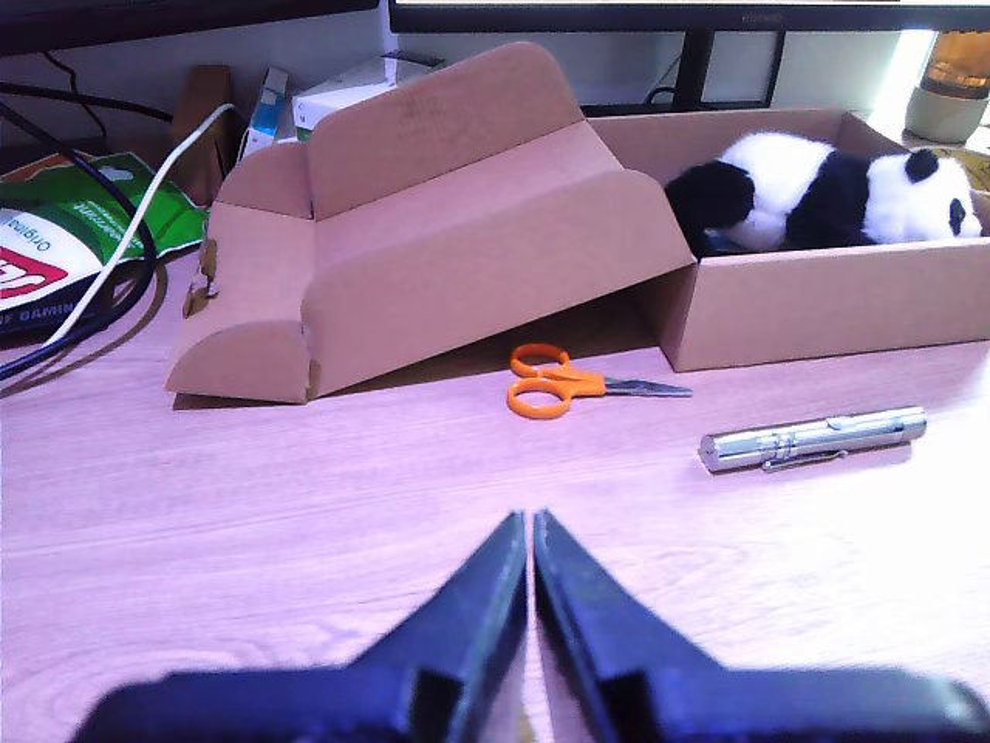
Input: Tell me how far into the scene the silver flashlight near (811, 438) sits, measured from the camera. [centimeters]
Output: 32.2 centimeters.
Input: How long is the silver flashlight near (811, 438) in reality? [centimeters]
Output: 11.0 centimeters.
